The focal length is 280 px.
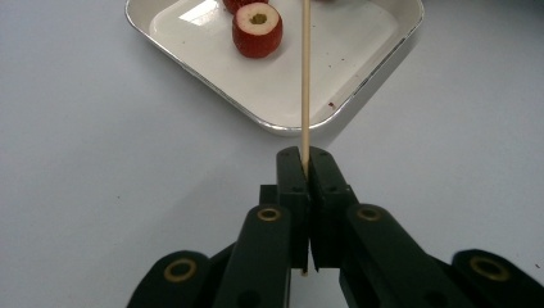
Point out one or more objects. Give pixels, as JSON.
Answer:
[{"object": "thin wooden skewer", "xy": [306, 77]}]

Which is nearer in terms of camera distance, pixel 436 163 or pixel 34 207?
pixel 34 207

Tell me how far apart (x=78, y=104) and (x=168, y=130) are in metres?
0.055

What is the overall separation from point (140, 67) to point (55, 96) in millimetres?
49

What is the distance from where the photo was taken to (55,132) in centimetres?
14.8

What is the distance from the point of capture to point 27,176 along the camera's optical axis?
0.449 ft

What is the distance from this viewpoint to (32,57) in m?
0.170

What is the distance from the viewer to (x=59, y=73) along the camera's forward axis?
0.166m

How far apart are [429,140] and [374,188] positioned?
4.7 cm

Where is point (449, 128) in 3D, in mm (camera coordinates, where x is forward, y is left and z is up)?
(161, -104, 15)

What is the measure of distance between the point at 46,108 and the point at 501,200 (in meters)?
0.250

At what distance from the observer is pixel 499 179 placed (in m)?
0.148

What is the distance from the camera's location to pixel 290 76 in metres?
0.170

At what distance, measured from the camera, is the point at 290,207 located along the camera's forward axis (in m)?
0.078

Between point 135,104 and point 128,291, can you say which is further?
point 135,104

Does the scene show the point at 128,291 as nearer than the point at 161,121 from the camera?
Yes

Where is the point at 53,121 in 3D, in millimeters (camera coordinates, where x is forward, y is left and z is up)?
(151, 120, 18)

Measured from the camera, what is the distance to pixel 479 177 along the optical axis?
0.148 m
